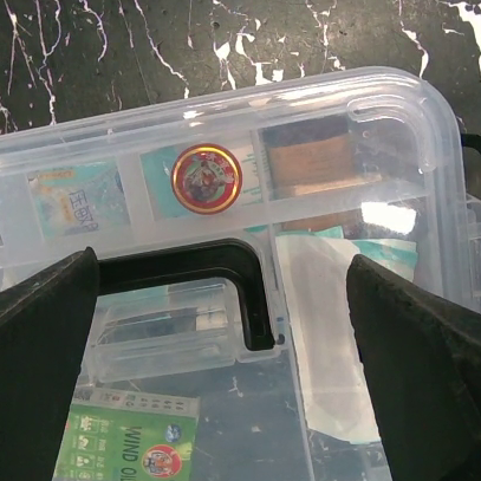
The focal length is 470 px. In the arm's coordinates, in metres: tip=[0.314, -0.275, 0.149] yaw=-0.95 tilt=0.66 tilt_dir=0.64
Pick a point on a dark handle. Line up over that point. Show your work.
Dark handle: at (229, 259)
Where the gripper would land: (220, 263)
Gap right in the picture: about 0.003 m
Gap up in the picture: about 0.001 m
Picture right, in the arm's axes = (cos(yaw), sin(yaw)) = (cos(-0.95), sin(-0.95)) = (0.582, -0.813)
Picture up, in the arm's axes = (-sin(yaw), cos(yaw)) = (0.813, 0.582)
Move = gap right * picture right + gap up * picture up = 0.003 * (0.582, -0.813) + 0.001 * (0.813, 0.582) = (0.003, -0.002) m
Target = tip + move = (0.314, -0.275) + (0.003, -0.002) = (0.317, -0.277) m
Distance to move = sqrt(0.003^2 + (-0.002)^2) = 0.004 m
Lined up already (within 0.02 m)? 0.004 < 0.02, so yes
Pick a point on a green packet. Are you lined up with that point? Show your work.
Green packet: at (124, 436)
Where the gripper would land: (220, 263)
Gap right in the picture: about -0.037 m
Gap up in the picture: about -0.072 m
Picture right, in the arm's axes = (cos(yaw), sin(yaw)) = (cos(-0.95), sin(-0.95)) = (0.582, -0.813)
Picture up, in the arm's axes = (-sin(yaw), cos(yaw)) = (0.813, 0.582)
Move = gap right * picture right + gap up * picture up = -0.037 * (0.582, -0.813) + (-0.072) * (0.813, 0.582) = (-0.080, -0.012) m
Target = tip + move = (0.314, -0.275) + (-0.080, -0.012) = (0.234, -0.287) m
Distance to move = sqrt((-0.080)^2 + (-0.012)^2) = 0.081 m
Lined up (within 0.02 m)? 0.081 >= 0.02, so no
